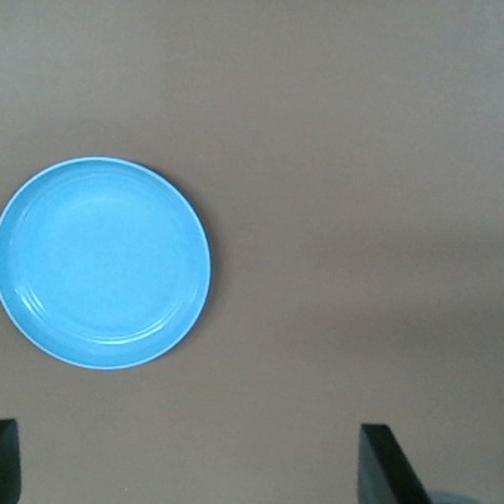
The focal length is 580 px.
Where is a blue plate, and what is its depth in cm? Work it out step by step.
Location: (100, 247)
Opposite edges: (101, 157), (101, 368)
Apparent size = 368 - 157 = 211 px
True size: about 19.9 cm
Distance = focal length * true size / apparent size = 580 * 19.9 / 211 = 54.7 cm
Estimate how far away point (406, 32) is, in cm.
50.5
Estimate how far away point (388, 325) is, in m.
0.557
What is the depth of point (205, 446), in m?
0.583
